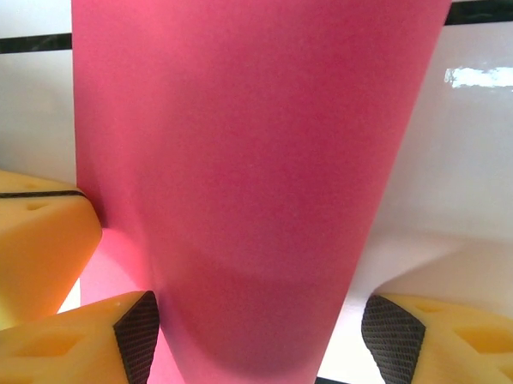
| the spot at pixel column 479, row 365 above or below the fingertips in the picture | below |
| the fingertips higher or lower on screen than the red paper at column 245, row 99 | lower |
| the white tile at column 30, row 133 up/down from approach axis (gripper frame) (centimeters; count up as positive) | 4 |
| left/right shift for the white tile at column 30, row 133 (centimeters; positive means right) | -7 |
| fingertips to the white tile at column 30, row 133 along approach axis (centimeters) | 3 |
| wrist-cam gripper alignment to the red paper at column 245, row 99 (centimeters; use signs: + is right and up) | (0, 6) |
